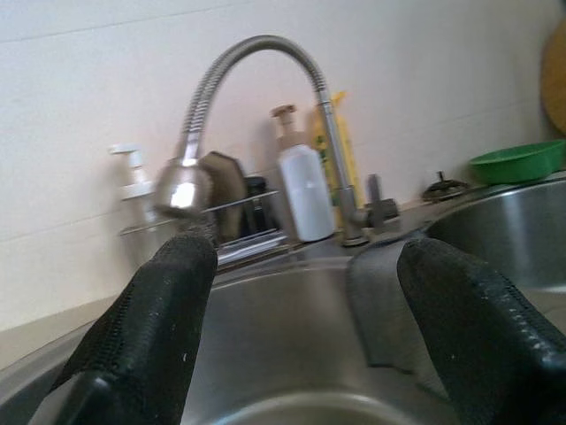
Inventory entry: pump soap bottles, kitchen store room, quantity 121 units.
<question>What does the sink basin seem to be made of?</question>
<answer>It seems to be made of stainless steel.</answer>
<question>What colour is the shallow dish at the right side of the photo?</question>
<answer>Green.</answer>
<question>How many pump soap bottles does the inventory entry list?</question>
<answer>The entry lists 121 units of pump soap bottles.</answer>
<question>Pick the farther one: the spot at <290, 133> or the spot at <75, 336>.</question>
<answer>The spot at <290, 133>.</answer>
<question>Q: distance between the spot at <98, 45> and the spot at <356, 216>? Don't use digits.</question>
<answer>Four hundred three millimetres.</answer>
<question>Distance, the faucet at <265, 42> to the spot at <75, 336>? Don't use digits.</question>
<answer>Three hundred fifty-nine millimetres.</answer>
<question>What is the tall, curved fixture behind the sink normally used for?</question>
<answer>It is normally used to deliver running water into the sink.</answer>
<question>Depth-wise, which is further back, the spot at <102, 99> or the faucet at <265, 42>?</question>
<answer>The spot at <102, 99>.</answer>
